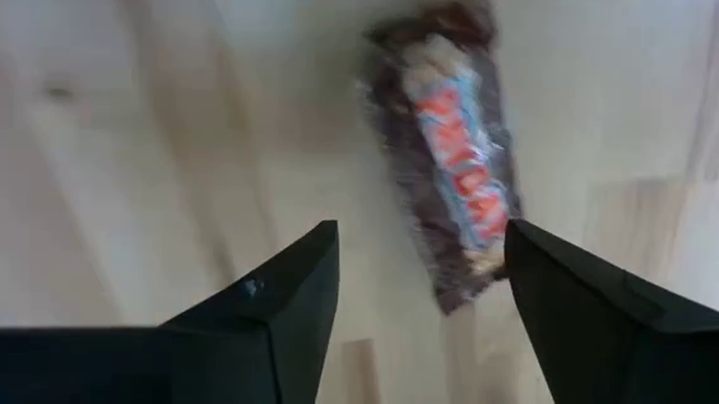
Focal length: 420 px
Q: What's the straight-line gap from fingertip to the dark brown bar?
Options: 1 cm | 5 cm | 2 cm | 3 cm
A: 3 cm
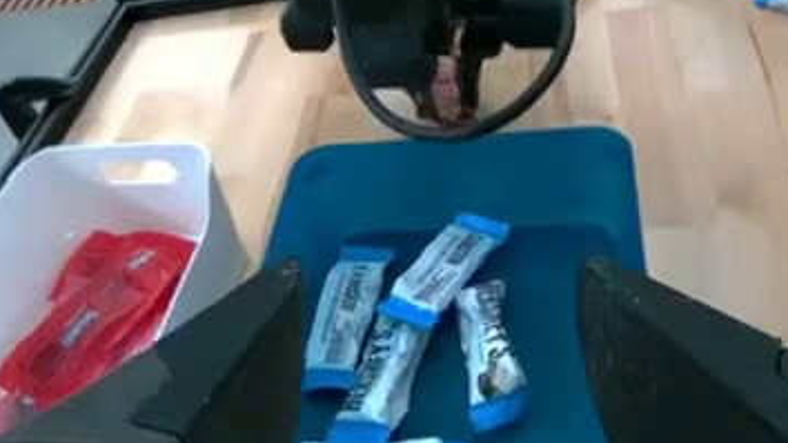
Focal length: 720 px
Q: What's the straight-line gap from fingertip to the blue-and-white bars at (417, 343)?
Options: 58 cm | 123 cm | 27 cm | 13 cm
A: 27 cm
